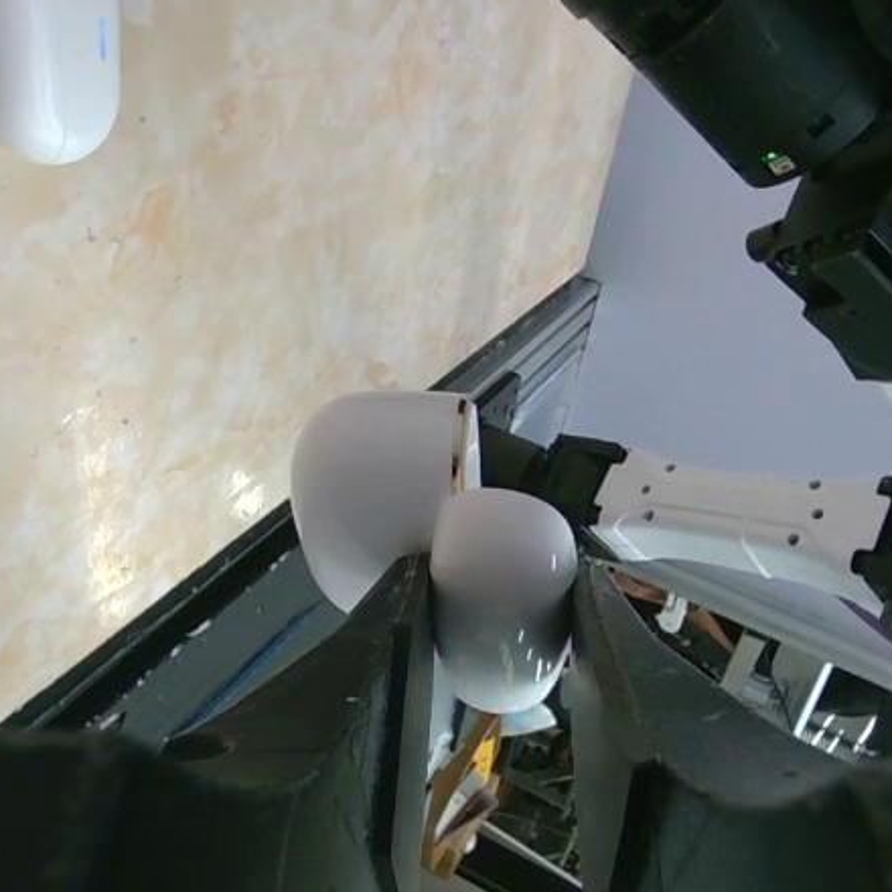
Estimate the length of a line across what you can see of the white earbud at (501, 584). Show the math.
Real span ≈ 3.5 cm
Edge pixels: (487, 710), (512, 492)
Span in pixels = √((512 - 487)² + (710 - 492)²) = 219 px
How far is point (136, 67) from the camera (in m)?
0.268
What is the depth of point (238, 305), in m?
0.363
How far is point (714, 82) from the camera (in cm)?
20.9
